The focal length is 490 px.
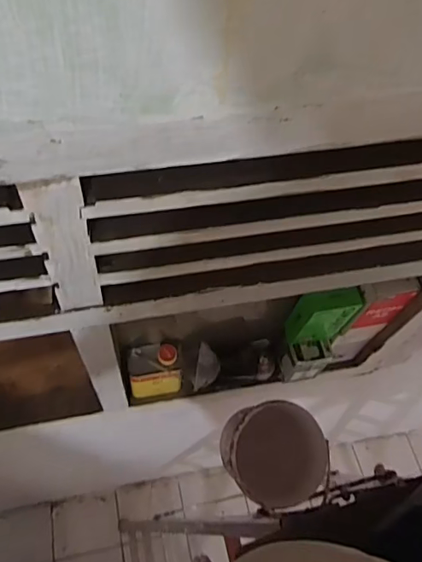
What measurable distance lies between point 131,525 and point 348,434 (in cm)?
110.1

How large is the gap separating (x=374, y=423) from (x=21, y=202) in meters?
2.248

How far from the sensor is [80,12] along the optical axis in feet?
0.889

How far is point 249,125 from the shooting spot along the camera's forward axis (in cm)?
38.7

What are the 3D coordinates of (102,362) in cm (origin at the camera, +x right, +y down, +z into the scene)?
(-18.4, 13.6, 82.5)

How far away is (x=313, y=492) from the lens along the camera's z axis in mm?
926

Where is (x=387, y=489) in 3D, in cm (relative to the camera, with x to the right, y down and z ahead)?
(30.3, 36.0, 87.8)

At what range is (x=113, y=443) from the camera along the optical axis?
2.647 meters

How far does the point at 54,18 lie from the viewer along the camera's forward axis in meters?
0.270

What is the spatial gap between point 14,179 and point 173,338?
69.3 cm

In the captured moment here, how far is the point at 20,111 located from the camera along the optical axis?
32.2cm

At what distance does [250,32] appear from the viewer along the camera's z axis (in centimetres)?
30.5

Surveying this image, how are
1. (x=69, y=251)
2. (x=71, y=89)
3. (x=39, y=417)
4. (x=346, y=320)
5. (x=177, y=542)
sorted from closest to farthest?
(x=71, y=89), (x=69, y=251), (x=346, y=320), (x=39, y=417), (x=177, y=542)

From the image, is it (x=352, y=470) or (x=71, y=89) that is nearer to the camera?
(x=71, y=89)

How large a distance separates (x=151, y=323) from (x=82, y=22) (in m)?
0.787

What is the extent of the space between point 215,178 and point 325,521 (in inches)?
27.19

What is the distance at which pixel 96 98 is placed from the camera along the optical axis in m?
0.327

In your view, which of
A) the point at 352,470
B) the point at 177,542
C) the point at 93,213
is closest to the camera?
the point at 93,213

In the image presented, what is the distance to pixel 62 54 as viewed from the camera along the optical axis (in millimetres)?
291

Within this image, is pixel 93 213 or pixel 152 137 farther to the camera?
pixel 93 213

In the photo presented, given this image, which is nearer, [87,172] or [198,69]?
[198,69]

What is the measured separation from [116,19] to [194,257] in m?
0.337

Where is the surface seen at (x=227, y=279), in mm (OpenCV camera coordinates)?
(21, -3, 633)
